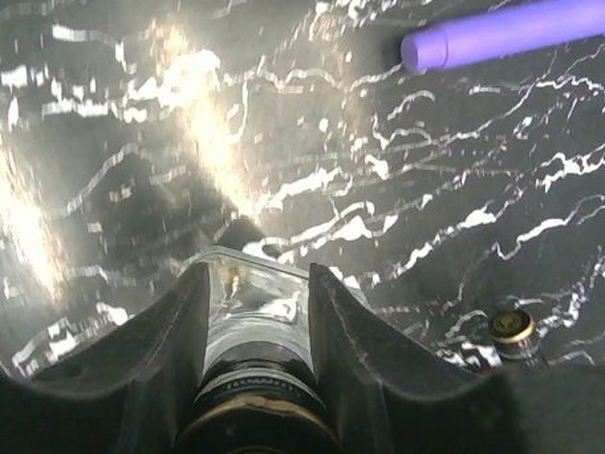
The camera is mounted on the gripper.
Q: I'd like the distance from the camera to the spot at pixel (426, 214). Tell me briefly.
A: Roughly 40.7 cm from the viewpoint.
Q: I want to know how far the spot at pixel (439, 246) is from the camera. Tell me briefly.
A: I'd estimate 41.8 cm.
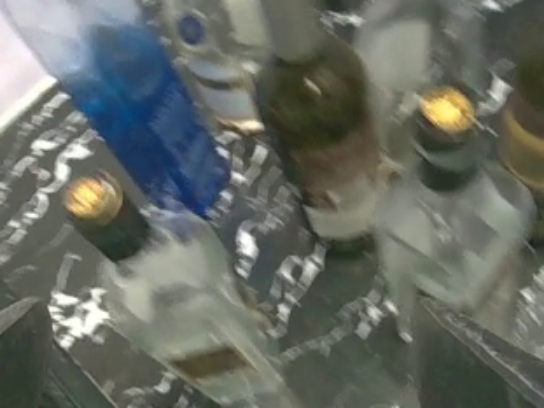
Q: I'd like the distance from the camera to the spot at pixel (357, 314). Tell me briefly.
A: Roughly 55.0 cm from the viewpoint.
Q: I want to know how far the spot at pixel (51, 48) is from the camera. Tell me briefly.
A: I'd estimate 42.9 cm.
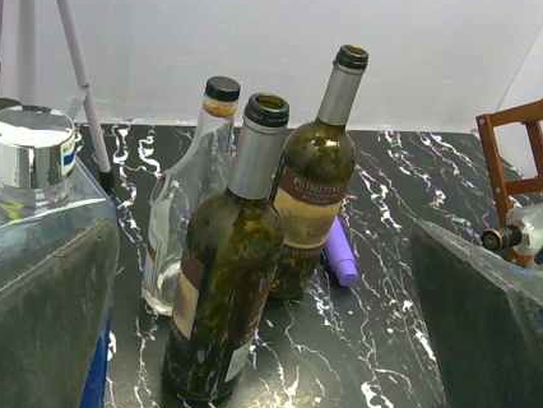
Q: I'd like the distance from the camera to the spot at pixel (4, 349). Tell me briefly.
A: Roughly 8.7 cm from the viewpoint.
Q: I want to know how far the spot at pixel (342, 161) is from the camera. Tell me briefly.
A: I'd estimate 48.0 cm.
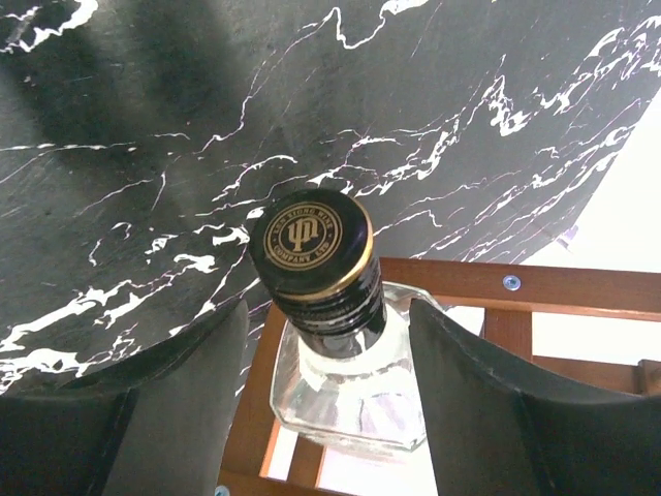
Q: I'd like the distance from the camera to the spot at pixel (127, 414). Tell me briefly.
A: Roughly 6.2 cm from the viewpoint.
Q: I want to know how far the spot at pixel (634, 66) is from the camera. Tell me briefly.
A: I'd estimate 30.2 cm.
